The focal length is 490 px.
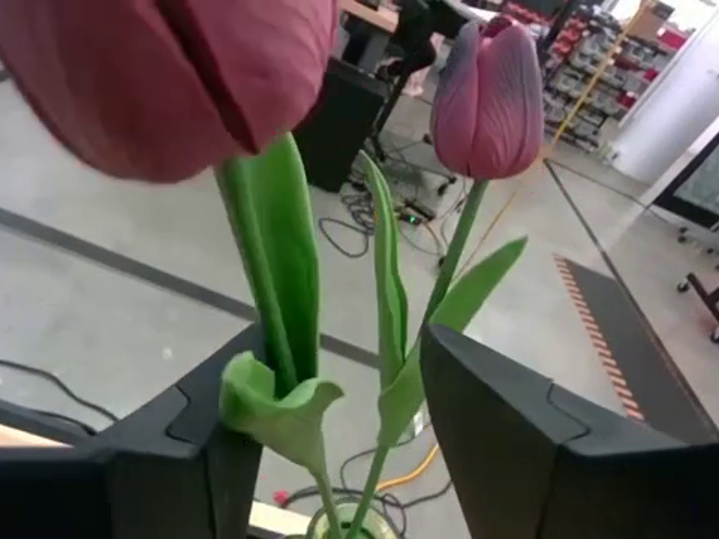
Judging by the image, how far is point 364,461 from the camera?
4.741 ft

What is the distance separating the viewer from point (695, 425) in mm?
2449

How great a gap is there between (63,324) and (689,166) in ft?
18.691

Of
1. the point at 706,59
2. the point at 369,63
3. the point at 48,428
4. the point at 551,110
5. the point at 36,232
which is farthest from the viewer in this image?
the point at 551,110

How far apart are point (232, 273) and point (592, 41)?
202.92 inches

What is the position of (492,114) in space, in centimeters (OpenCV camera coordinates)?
(3.3, -3.9, 12.5)

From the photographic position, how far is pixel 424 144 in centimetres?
347.2

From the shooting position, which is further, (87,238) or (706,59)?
(706,59)

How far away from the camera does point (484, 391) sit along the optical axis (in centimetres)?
8.0

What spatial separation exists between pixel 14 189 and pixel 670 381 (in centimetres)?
314.7

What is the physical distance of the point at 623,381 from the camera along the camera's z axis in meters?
2.472

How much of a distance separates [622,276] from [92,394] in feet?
11.117

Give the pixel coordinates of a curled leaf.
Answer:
(277, 403)

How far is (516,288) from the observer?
8.982ft

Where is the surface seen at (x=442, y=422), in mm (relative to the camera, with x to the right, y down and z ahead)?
(16, 30, 97)

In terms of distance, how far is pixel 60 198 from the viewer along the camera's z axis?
168.1 cm

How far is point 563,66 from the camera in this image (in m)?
5.499

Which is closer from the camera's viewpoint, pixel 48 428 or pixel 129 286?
pixel 48 428
